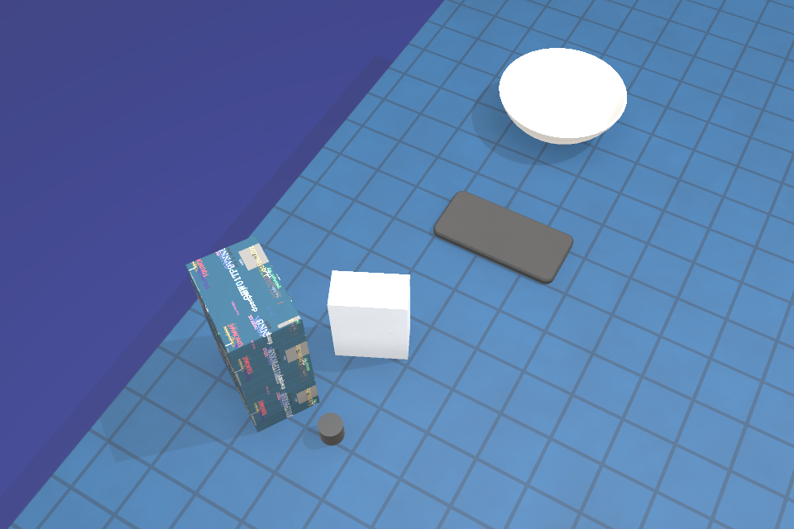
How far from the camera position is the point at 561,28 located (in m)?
1.11

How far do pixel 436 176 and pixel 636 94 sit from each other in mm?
280

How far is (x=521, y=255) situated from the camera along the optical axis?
0.89m

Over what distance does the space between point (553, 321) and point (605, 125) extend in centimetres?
26.3

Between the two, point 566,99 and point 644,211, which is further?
point 566,99

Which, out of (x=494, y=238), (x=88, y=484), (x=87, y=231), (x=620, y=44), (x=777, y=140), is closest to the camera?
(x=88, y=484)

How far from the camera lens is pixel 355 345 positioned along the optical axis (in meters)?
0.82

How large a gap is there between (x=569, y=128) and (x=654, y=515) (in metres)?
0.46

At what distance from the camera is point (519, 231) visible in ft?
2.99

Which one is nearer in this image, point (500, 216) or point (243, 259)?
point (243, 259)

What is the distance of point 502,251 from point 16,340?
107.3 centimetres

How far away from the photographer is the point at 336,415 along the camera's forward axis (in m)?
0.78

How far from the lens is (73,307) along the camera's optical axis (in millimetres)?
1609

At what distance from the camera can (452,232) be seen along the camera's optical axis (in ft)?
2.99

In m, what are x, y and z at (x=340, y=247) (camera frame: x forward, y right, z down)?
(0.912, -0.061, -0.018)

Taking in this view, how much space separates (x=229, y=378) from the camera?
82.5 cm

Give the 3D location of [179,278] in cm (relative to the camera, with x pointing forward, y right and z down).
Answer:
(164.2, -42.5, 2.8)
